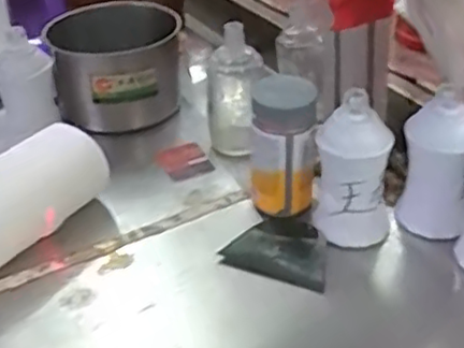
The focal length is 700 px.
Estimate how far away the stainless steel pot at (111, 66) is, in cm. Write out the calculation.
Edges: (43, 40), (179, 40)
True size ≈ 14.4 cm
Size in pixels = 179 - 43 = 136 px
Depth = focal length · true size / size in pixels = 700 · 14.4 / 136 = 74.1 cm
